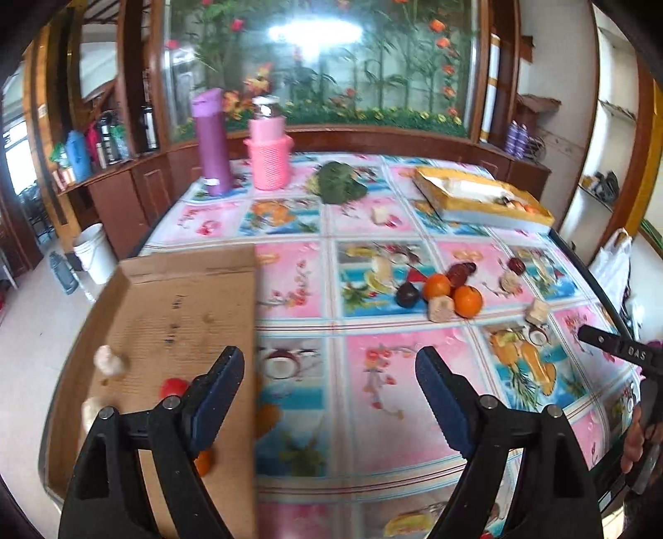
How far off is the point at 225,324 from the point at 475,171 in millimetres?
700

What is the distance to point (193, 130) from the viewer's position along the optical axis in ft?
3.620

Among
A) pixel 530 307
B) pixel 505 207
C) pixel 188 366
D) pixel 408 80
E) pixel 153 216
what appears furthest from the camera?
pixel 153 216

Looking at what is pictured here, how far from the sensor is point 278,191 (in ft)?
1.562

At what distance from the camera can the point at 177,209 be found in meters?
0.424

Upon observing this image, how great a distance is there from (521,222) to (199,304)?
0.549 meters

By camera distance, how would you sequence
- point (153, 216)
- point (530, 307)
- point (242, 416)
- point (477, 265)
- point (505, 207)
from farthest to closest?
point (153, 216) > point (505, 207) > point (477, 265) > point (530, 307) > point (242, 416)

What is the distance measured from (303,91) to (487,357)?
1.407 meters

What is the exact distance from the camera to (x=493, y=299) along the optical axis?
0.269m

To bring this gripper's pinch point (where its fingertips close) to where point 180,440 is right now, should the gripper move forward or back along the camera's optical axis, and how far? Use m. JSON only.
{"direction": "back", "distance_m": 0.078}

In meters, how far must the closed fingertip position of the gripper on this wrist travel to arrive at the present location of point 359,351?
0.101

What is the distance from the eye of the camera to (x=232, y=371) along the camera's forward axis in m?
0.094

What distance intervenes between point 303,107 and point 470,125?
0.981 metres

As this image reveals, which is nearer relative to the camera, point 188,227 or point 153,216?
point 188,227

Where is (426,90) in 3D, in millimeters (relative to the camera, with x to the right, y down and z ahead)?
(549, -1076, 1081)

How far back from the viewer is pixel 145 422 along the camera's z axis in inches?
2.27

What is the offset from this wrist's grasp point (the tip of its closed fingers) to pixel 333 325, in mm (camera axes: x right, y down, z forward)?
(3, 10, 115)

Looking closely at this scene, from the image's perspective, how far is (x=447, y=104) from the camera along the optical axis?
1119mm

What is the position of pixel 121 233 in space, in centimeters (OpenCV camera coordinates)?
(-136.0, -29.9, 122.9)

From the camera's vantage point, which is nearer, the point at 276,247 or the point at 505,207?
the point at 276,247

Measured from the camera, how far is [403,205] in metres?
0.435

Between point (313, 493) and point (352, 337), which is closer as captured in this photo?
point (313, 493)

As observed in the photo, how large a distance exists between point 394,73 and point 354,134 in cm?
45.4

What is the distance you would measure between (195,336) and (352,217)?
0.289 meters

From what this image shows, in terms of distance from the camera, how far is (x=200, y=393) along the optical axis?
0.074 meters

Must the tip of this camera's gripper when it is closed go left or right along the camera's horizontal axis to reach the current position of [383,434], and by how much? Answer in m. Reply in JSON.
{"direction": "right", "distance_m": 0.041}

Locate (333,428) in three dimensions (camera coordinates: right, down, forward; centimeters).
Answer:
(0.3, 11.4, 17.0)
